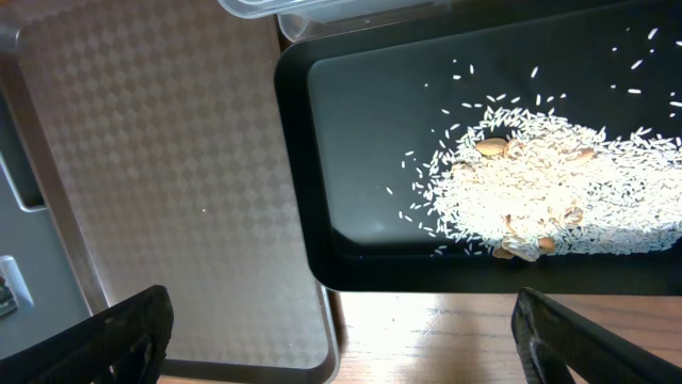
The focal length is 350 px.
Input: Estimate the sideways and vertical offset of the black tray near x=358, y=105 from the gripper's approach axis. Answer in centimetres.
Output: Move the gripper 1.5 cm to the right and 2.0 cm up.
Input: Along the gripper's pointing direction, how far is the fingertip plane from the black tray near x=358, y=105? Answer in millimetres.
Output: Estimated 198 mm.
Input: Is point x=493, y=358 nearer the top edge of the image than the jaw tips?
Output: No.
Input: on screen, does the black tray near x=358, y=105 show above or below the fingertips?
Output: The black tray near x=358, y=105 appears above the fingertips in the picture.
